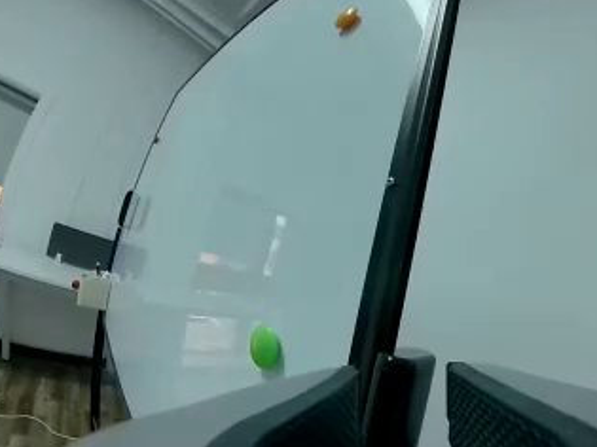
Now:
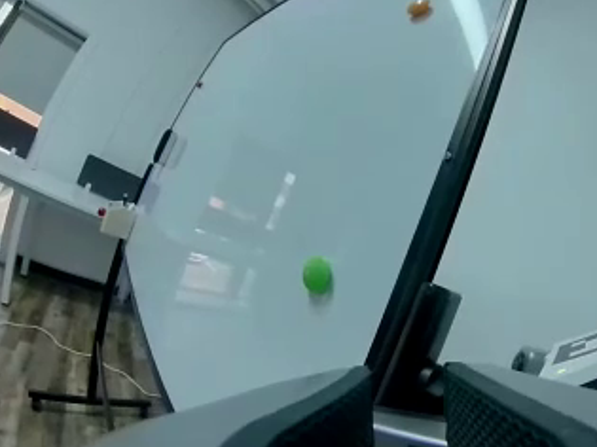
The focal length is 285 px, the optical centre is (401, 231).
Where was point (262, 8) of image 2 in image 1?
[214, 47]
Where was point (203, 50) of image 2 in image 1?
[159, 99]
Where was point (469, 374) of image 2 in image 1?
on the gripper
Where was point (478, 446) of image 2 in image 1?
on the gripper
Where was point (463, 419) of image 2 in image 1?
on the gripper
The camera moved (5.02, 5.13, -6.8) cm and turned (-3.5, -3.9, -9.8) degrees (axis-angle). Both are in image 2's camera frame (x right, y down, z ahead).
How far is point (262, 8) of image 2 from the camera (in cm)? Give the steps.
Match in image 1: (214, 47)
Lens distortion: too large to triangulate
Depth by eye ≈ 197.2 cm
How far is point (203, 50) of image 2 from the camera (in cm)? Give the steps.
Match in image 1: (159, 99)
Lens distortion: too large to triangulate
Depth by eye ≈ 189.9 cm
